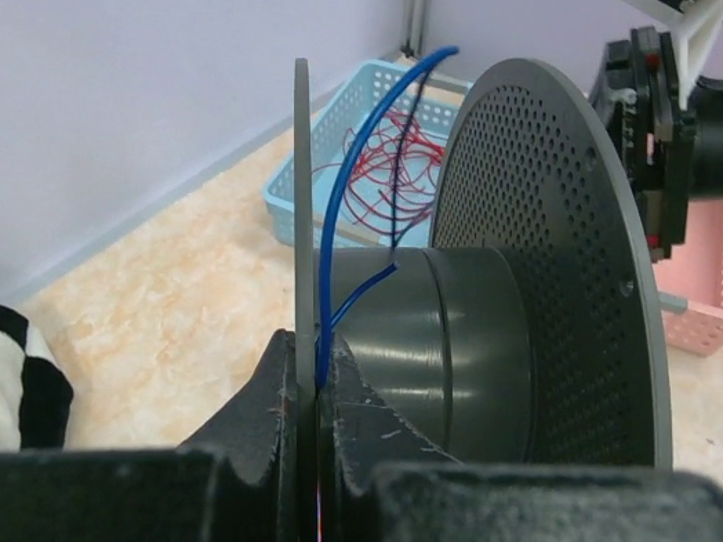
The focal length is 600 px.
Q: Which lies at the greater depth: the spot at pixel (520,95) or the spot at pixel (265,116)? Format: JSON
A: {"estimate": "spot at pixel (265,116)"}
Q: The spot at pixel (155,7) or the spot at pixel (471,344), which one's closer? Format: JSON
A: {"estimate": "spot at pixel (471,344)"}
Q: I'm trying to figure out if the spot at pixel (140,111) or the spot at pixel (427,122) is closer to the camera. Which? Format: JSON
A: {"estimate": "spot at pixel (140,111)"}
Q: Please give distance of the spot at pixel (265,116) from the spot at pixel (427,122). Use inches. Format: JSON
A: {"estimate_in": 9.0}
